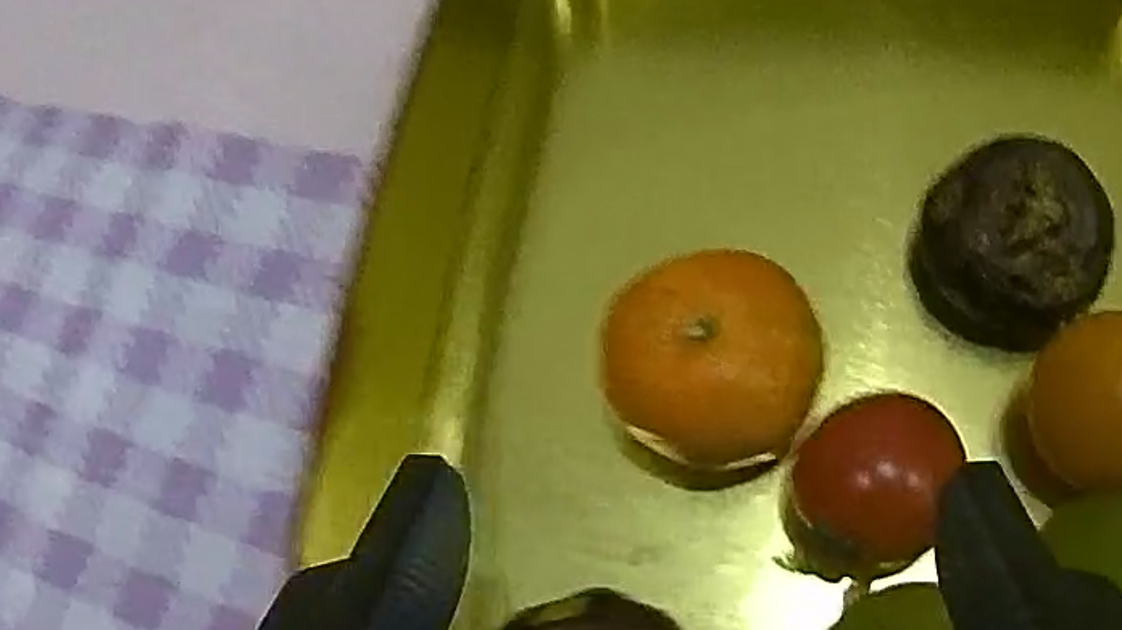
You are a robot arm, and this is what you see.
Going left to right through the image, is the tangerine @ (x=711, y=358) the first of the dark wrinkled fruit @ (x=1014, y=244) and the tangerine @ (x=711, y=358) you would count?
yes
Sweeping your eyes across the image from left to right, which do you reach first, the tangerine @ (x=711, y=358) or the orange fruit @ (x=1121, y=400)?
the tangerine
